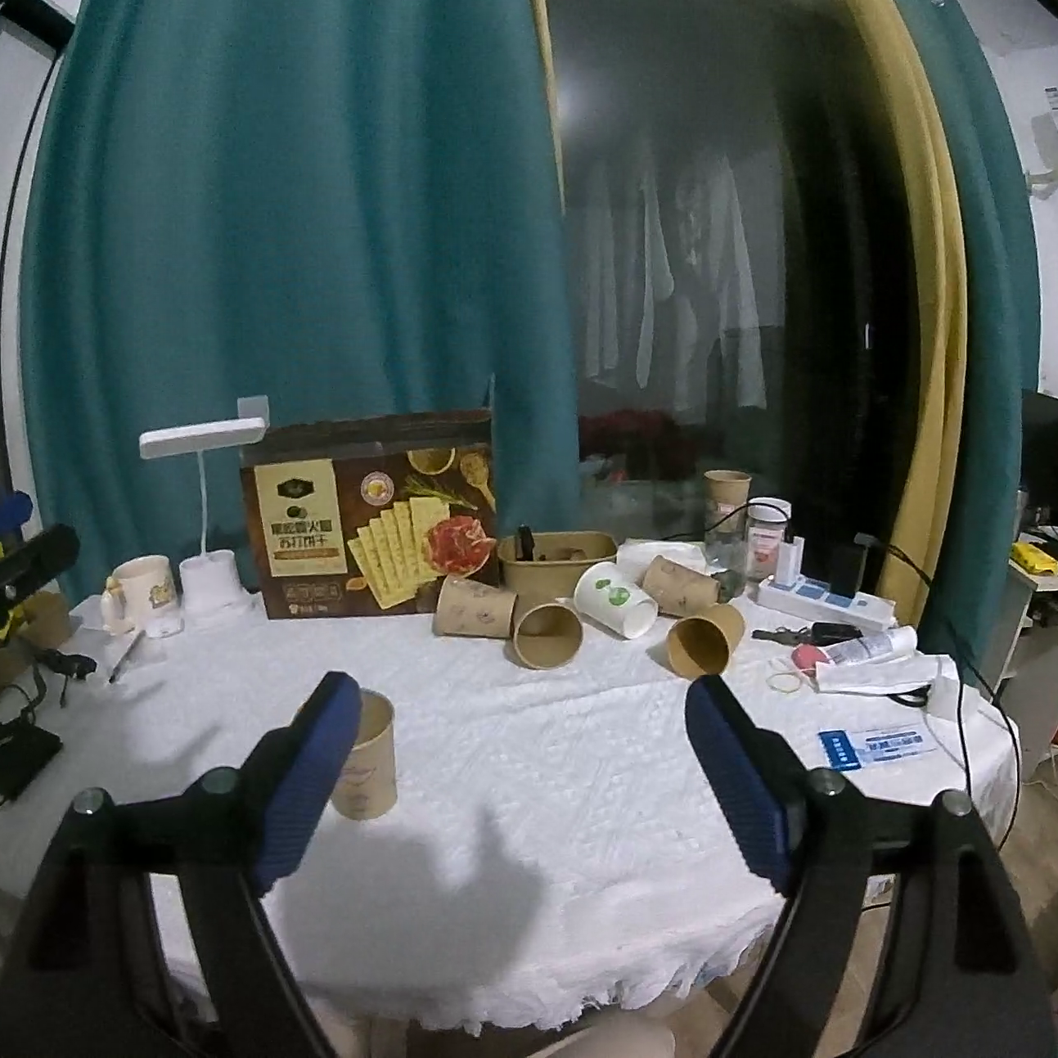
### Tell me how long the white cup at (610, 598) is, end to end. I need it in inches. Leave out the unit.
4.0

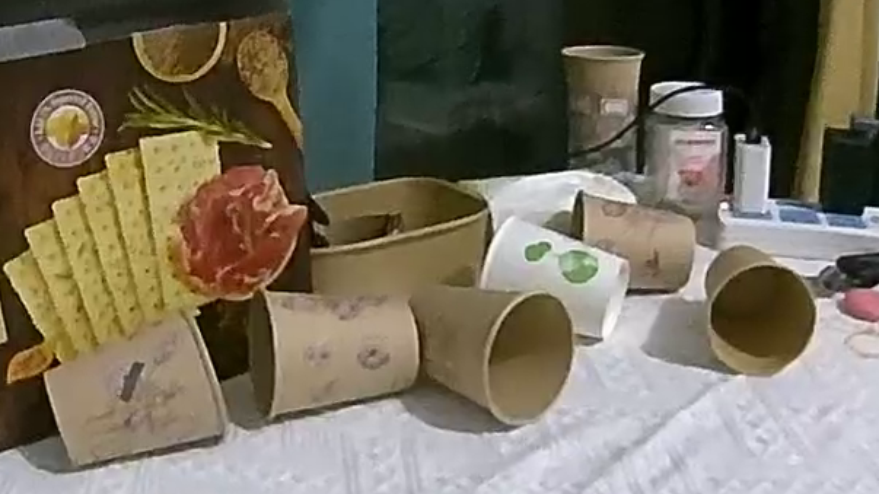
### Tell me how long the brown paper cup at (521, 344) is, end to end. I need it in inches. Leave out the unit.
3.4

